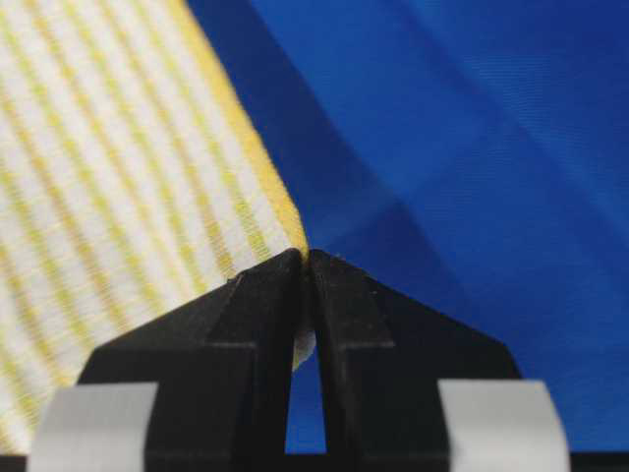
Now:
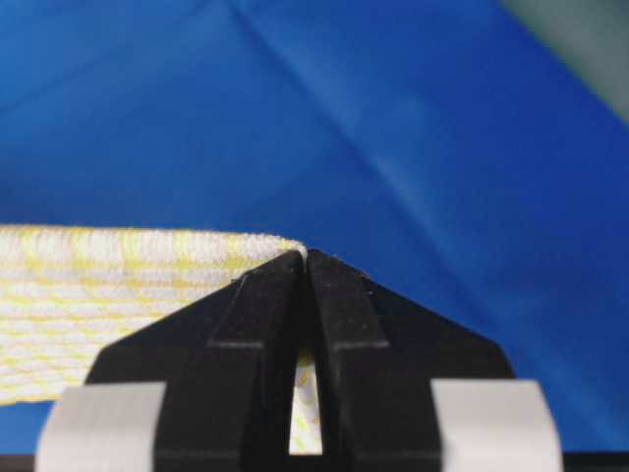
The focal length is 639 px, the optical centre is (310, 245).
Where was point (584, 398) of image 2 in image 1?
[573, 181]
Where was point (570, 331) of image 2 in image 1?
[563, 107]
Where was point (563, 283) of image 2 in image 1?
[559, 54]
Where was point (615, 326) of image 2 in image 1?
[617, 102]
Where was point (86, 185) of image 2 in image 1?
out of view
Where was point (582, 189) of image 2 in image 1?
out of view
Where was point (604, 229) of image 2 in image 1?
out of view
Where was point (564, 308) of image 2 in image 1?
[558, 81]
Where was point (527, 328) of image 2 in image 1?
[511, 104]
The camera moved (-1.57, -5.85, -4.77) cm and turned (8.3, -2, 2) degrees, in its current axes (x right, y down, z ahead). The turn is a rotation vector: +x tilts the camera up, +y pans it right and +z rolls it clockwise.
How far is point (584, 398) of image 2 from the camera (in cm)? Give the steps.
Match in image 1: (573, 181)
Lens distortion: small
Without the rotation = (573, 181) rotated by (-8.3, 2, -2) degrees = (597, 264)
Parallax in y = 264 - 398 = -134 px
Pixels from centre = 264 - 245 = 19 px
Depth = (focal length * move down - pixels from centre * move ahead) / parallax = (639 * (-5.85) - 19 * (-4.77)) / (-134) = (-3738.15 - (-90.63)) / (-134) = -3647.52 / (-134) = 27.2 cm
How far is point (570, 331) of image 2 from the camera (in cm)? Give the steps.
Match in image 1: (563, 107)
Lens distortion: small
Without the rotation = (563, 107) rotated by (-8.3, 2, -2) degrees = (580, 191)
Parallax in y = 191 - 331 = -140 px
Pixels from centre = 191 - 245 = -54 px
Depth = (focal length * move down - pixels from centre * move ahead) / parallax = (639 * (-5.85) - (-54) * (-4.77)) / (-140) = (-3738.15 - 257.58) / (-140) = -3995.73 / (-140) = 28.5 cm
